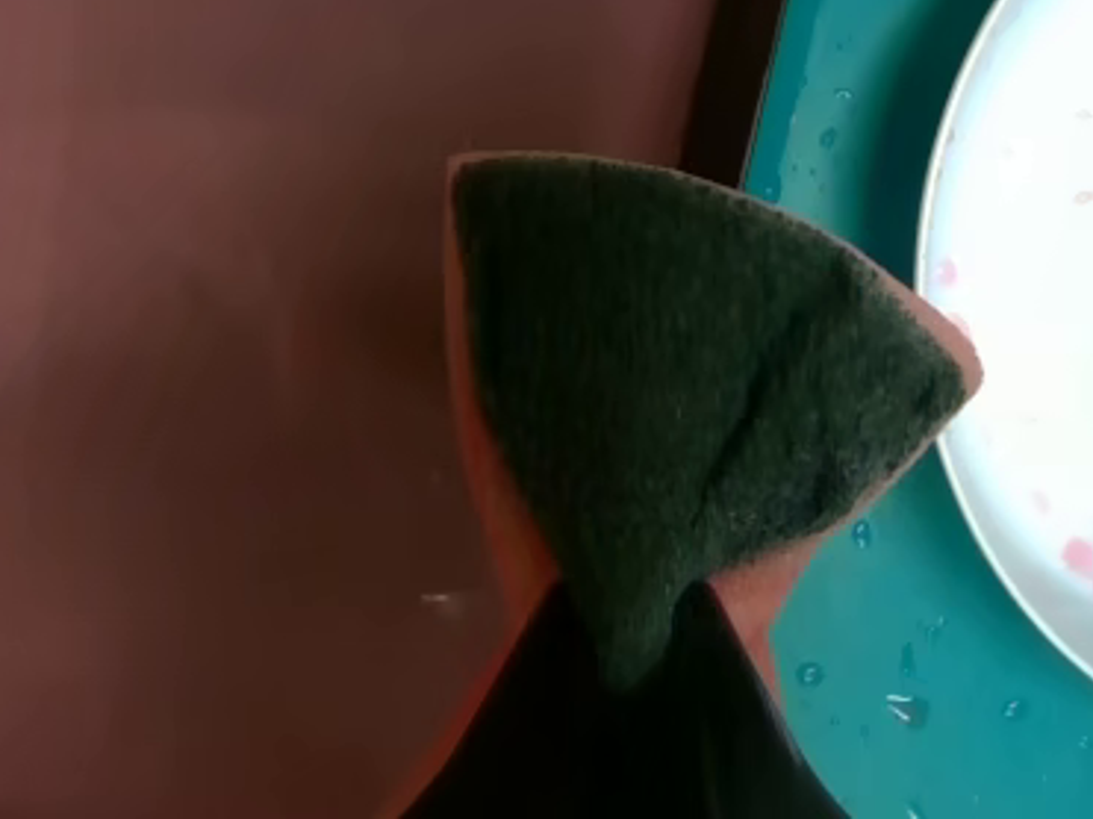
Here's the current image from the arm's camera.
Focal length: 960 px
(1) Does the green sponge measure less than 3.6in from side to side? Return a boolean.
Solution: True
(2) Which is nearest the camera out of the small tray and the green sponge?
Solution: green sponge
